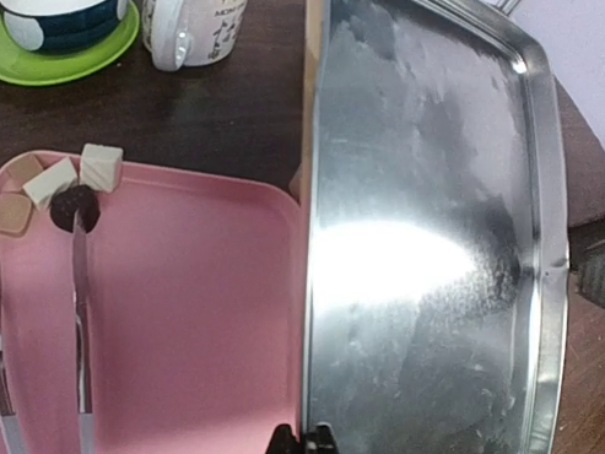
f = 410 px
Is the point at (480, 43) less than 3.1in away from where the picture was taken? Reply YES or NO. NO
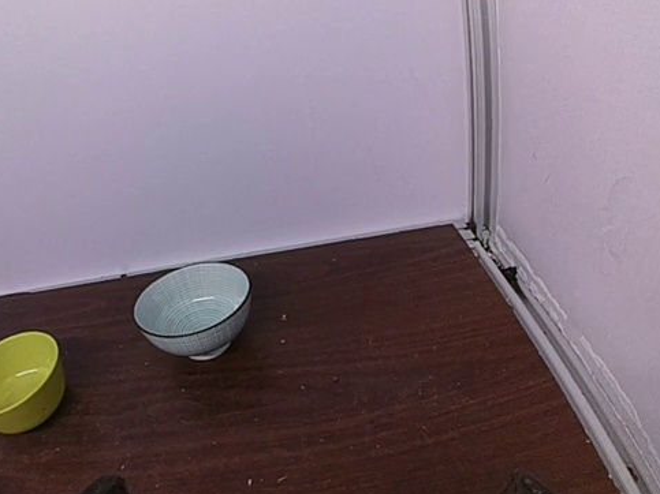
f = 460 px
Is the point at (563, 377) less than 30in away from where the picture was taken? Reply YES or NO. YES
